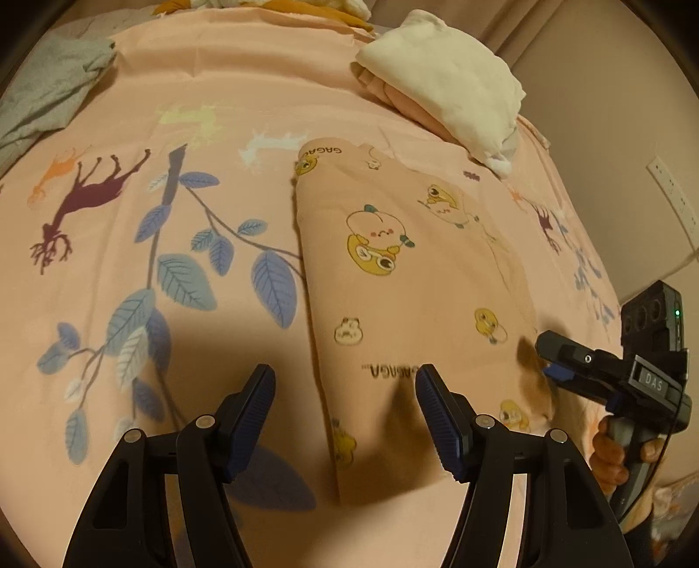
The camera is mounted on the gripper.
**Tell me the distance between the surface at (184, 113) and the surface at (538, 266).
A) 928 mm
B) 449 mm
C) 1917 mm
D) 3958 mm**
B)

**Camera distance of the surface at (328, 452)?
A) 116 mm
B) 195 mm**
A)

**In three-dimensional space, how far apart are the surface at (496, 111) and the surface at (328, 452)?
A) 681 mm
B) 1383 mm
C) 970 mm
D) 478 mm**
D)

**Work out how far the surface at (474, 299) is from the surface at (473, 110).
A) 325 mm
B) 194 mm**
A)

